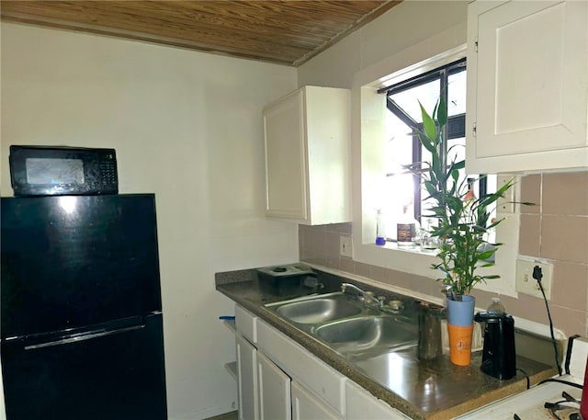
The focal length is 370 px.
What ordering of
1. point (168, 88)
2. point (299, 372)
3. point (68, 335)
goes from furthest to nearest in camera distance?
point (168, 88)
point (68, 335)
point (299, 372)

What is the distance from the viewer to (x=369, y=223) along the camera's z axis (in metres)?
2.12

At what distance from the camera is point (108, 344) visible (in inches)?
80.4

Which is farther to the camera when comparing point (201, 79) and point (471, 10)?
point (201, 79)

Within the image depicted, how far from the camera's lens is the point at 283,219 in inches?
92.4

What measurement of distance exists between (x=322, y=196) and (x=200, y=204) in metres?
0.86

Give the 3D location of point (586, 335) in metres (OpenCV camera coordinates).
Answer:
(0.92, 0.40, 1.17)

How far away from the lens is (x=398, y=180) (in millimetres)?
2166

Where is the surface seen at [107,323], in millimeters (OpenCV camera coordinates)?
(-1029, 630, 2049)

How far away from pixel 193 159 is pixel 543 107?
6.36 ft

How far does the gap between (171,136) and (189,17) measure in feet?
2.31

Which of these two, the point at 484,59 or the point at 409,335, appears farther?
the point at 409,335

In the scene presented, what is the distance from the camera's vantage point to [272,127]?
2393 mm

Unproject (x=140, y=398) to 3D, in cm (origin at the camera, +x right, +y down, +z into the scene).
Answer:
(-89, 109, 214)

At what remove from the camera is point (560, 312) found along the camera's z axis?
122cm

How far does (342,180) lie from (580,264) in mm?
1202

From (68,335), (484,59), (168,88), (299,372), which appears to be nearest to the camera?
(484,59)

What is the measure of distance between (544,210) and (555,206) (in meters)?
0.04

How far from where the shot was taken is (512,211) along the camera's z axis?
136 cm

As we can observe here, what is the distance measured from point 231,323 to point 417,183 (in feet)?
4.73

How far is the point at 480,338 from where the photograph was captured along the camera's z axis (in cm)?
134

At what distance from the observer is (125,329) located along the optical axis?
209 centimetres

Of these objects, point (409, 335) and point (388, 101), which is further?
point (388, 101)
